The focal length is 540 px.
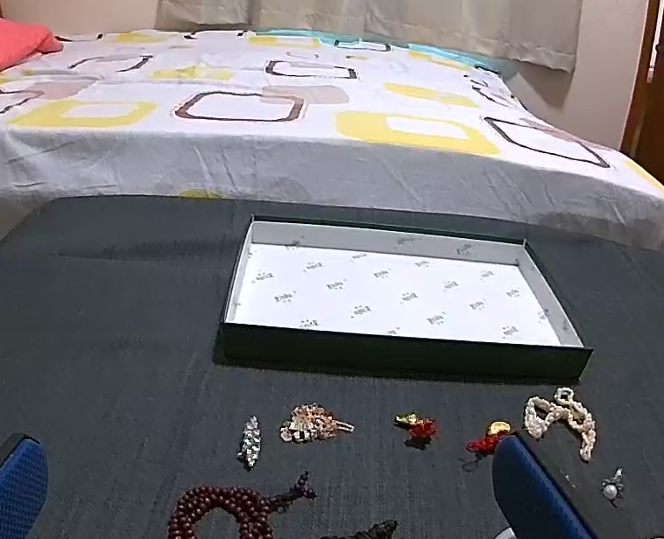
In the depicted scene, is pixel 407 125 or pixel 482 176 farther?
pixel 407 125

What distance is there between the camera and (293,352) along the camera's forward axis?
1.427ft

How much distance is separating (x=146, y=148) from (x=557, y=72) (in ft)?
6.300

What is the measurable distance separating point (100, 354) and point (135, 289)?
0.105 meters

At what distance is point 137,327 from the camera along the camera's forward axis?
0.458 meters

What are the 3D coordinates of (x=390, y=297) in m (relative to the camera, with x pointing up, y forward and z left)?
(-0.027, 0.544, -0.059)

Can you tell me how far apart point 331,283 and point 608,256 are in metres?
0.449

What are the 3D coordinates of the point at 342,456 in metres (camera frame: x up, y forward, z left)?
(-0.130, 0.362, -0.009)

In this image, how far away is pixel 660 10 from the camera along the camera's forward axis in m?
1.888

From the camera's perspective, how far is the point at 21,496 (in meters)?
0.087

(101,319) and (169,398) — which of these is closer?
(169,398)

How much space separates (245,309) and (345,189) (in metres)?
0.329

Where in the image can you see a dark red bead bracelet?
(219,533)

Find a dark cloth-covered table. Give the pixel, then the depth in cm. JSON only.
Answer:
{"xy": [9, 353], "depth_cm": 40.1}

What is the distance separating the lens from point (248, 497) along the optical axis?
1.041 feet

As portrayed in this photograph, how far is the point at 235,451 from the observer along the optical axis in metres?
0.353

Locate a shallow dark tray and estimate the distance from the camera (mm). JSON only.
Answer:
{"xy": [403, 297], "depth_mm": 546}

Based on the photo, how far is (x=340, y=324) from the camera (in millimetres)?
494

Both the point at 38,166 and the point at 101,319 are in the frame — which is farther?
the point at 38,166

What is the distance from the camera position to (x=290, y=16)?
6.226 ft

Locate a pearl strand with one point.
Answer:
(569, 411)
